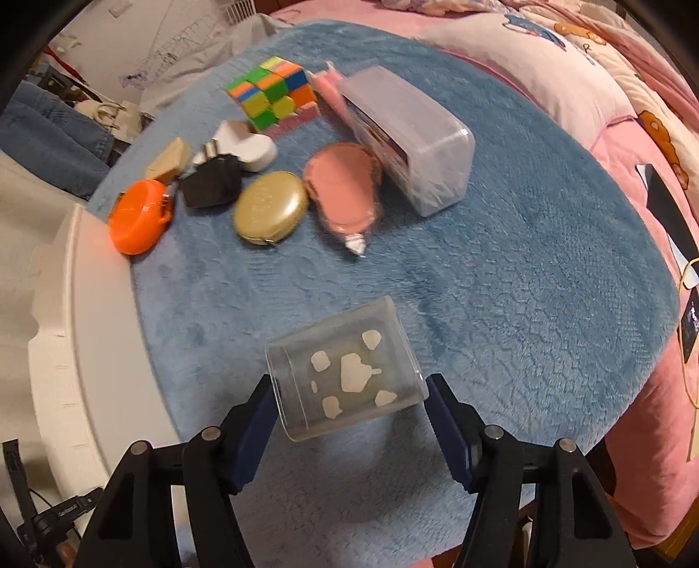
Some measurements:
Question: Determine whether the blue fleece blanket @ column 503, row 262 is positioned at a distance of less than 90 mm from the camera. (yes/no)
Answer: no

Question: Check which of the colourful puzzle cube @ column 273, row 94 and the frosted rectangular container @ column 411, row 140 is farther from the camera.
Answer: the colourful puzzle cube

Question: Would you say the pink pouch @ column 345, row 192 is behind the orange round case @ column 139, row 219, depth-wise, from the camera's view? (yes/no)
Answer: no

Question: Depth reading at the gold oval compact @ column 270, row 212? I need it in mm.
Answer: ~161 mm

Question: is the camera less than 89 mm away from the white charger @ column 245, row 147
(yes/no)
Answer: no

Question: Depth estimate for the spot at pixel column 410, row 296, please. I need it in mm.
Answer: ~149 mm

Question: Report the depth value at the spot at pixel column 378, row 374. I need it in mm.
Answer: ~111 mm

